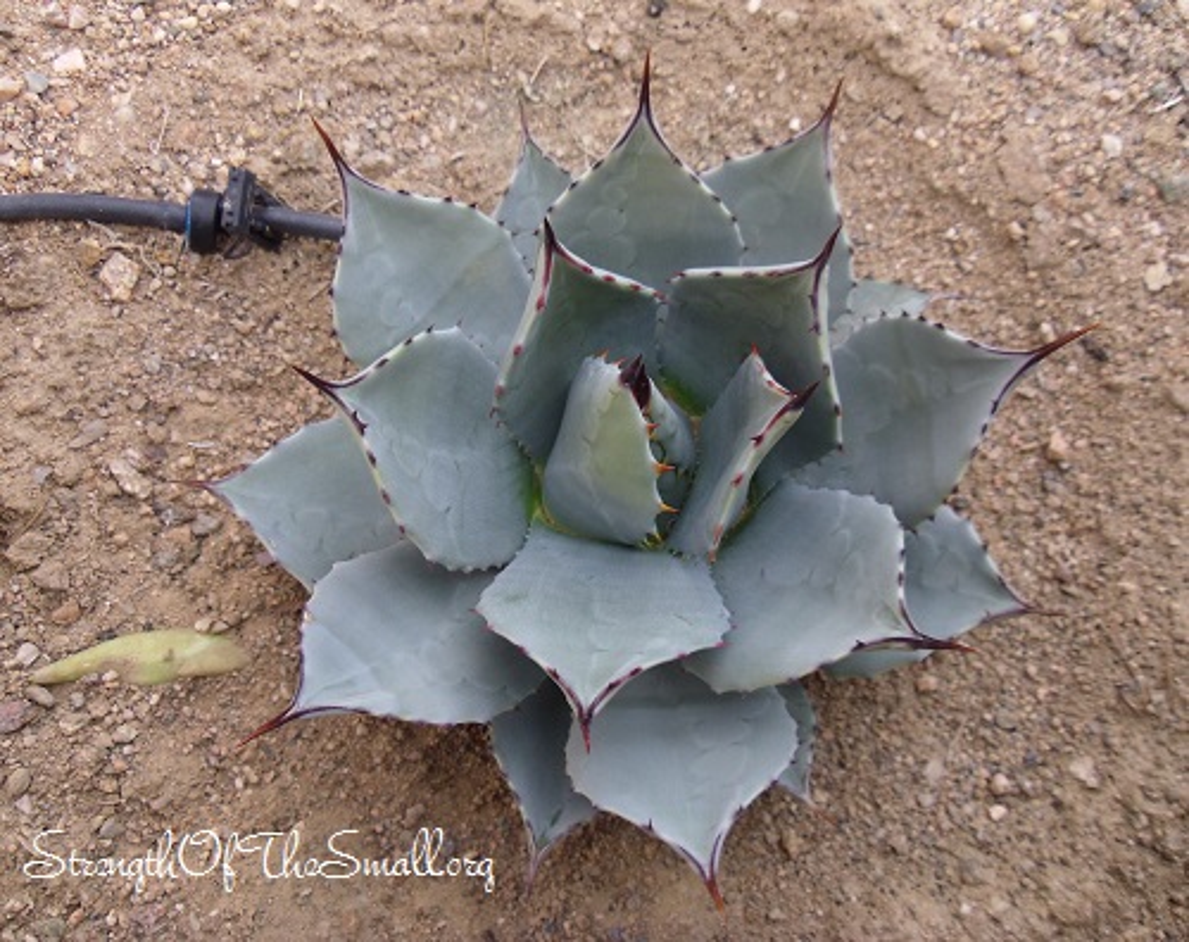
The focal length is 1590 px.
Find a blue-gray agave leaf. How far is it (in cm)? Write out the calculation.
Position in the image: (914, 410)
Edge pixels: (814, 486), (1083, 331)
Size in pixels = sqrt((1083 - 814)^2 + (486 - 331)^2) = 310 px
Real size: about 14.6 cm
Depth = focal length * real size / size in pixels = 1590 * 14.6 / 310 = 74.9 cm
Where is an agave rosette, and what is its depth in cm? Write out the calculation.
Position in the image: (626, 476)
Edge pixels: (277, 555), (1061, 341)
Size in pixels = sqrt((1061 - 277)^2 + (555 - 341)^2) = 813 px
Real size: about 38.7 cm
Depth = focal length * real size / size in pixels = 1590 * 38.7 / 813 = 75.7 cm
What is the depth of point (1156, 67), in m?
0.934
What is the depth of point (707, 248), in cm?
77.5
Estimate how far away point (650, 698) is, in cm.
75.6
